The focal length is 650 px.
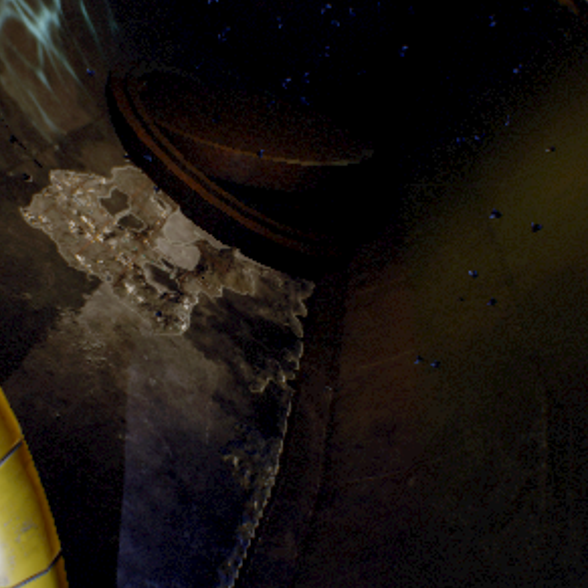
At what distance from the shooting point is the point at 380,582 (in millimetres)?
3255

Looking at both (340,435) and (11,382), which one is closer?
(11,382)

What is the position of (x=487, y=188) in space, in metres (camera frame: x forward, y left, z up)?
(6.27, -1.75, 0.99)

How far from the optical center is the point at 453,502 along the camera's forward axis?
11.0 ft

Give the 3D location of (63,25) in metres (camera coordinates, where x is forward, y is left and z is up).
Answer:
(5.54, 2.09, 2.42)

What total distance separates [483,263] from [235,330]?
6.22ft

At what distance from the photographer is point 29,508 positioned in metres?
2.36

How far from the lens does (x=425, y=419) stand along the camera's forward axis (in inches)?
159

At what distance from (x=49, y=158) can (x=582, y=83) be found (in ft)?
15.1

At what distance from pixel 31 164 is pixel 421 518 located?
3.36 m

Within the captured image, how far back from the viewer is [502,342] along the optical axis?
4.04m

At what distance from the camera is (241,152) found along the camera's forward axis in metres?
5.56

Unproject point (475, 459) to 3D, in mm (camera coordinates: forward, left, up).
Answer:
(3465, -899, -842)

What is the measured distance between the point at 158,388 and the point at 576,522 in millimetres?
2206

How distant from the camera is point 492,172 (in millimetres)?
6458

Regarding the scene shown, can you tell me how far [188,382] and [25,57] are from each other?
9.62 feet

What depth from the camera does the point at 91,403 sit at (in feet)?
11.4

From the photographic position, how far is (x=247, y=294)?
17.4 ft

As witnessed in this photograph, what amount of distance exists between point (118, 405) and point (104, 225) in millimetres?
1560
